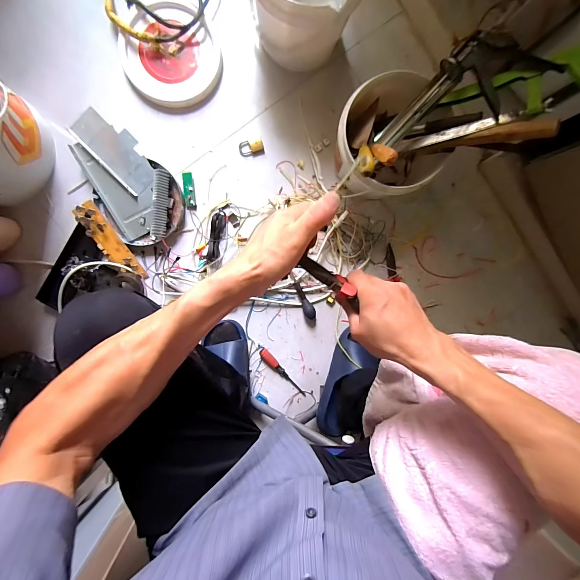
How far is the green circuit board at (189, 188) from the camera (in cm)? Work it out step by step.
Edges: (187, 171), (191, 210)
Real size across the line of sight: about 9.6 cm
Size in pixels = sqrt((191 - 187)^2 + (210 - 171)^2) = 39 px
Focal length: about 300 px
Distance from the camera = focal length * real size / size in pixels = 300 * 9.6 / 39 = 73.8 cm
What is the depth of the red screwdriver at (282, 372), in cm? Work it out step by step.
Edges: (260, 348), (304, 396)
Real size across the line of sight: about 17.3 cm
Size in pixels = sqrt((304 - 260)^2 + (396 - 348)^2) = 65 px
Distance from the camera = focal length * real size / size in pixels = 300 * 17.3 / 65 = 79.8 cm
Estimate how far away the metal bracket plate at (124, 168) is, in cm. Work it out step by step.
Edges: (88, 107), (165, 237)
Real size across the line of sight: about 35.7 cm
Size in pixels = sqrt((165 - 88)^2 + (237 - 107)^2) = 151 px
Distance from the camera = focal length * real size / size in pixels = 300 * 35.7 / 151 = 70.9 cm
